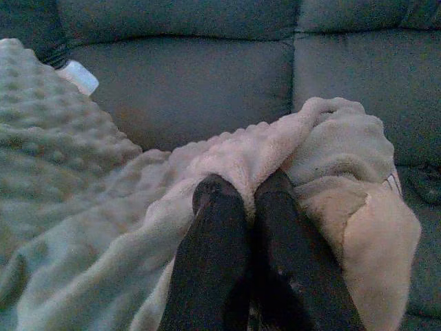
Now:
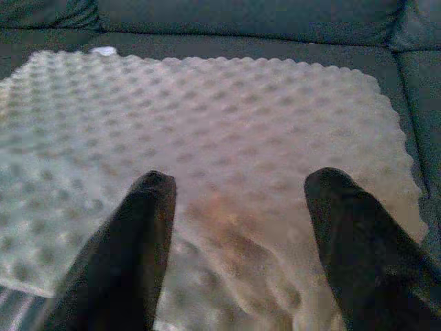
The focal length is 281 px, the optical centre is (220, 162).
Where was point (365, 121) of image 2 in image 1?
hidden
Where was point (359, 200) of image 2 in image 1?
on the gripper
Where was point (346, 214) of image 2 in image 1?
on the gripper
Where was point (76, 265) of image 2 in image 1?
on the gripper
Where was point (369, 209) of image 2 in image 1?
on the gripper
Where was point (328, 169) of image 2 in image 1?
on the gripper
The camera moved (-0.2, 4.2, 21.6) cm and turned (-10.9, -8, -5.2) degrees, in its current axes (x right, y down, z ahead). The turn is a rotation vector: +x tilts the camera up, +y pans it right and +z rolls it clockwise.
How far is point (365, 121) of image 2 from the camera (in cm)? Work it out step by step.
In image 1: hidden, so can't triangulate
Estimated depth: about 18.4 cm
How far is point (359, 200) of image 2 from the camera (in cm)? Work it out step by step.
In image 1: it moves with the camera, so can't triangulate
Estimated depth: about 7.3 cm
